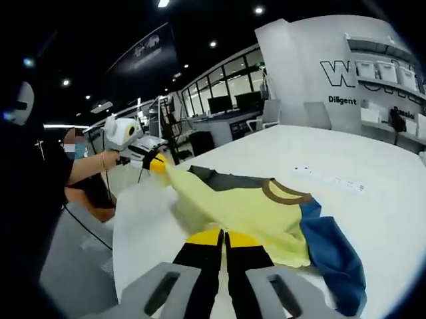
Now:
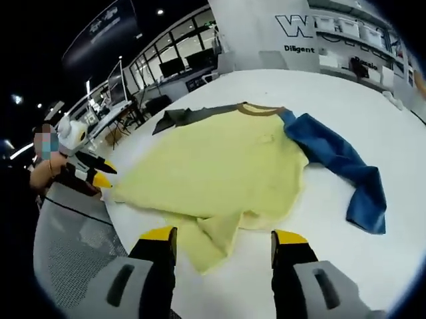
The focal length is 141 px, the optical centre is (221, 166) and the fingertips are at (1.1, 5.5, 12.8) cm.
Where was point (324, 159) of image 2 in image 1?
[324, 269]
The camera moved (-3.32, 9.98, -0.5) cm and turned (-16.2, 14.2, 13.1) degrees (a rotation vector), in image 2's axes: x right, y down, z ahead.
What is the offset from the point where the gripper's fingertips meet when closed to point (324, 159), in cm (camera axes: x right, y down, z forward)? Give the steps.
In image 1: (324, 269)
Lens distortion: too large to triangulate
Depth by eye ≈ 17.4 cm
Right of the camera ≈ 15.9 cm
Down from the camera ≈ -1.2 cm
Offset = (right, down, depth) - fingertips = (15.9, -1.2, 17.4) - (1.1, 5.5, 12.8) = (14.8, -6.7, 4.6) cm
Would closing now pinch that exact spot? no
